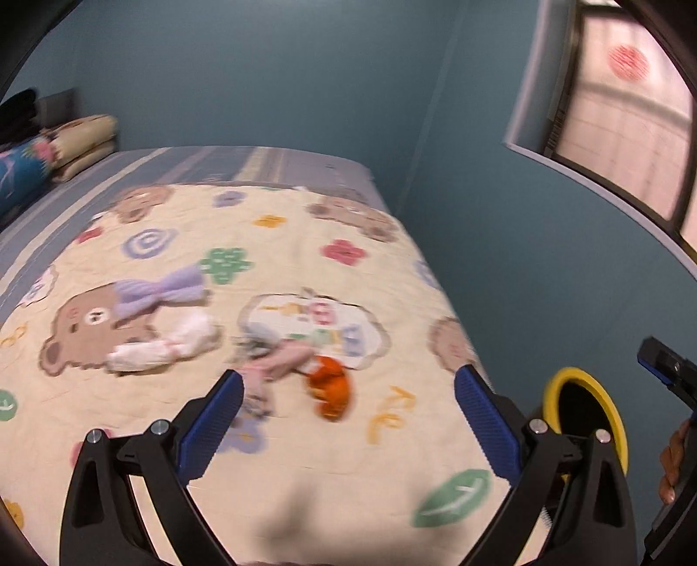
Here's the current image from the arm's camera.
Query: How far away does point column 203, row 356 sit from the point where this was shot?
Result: 29.0 cm
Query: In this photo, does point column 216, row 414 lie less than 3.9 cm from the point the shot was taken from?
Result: nope
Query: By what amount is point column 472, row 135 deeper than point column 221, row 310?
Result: 58.8 cm
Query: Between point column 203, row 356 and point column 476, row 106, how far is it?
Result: 134.1 cm
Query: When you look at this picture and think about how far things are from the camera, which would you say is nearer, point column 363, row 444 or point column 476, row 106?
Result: point column 363, row 444
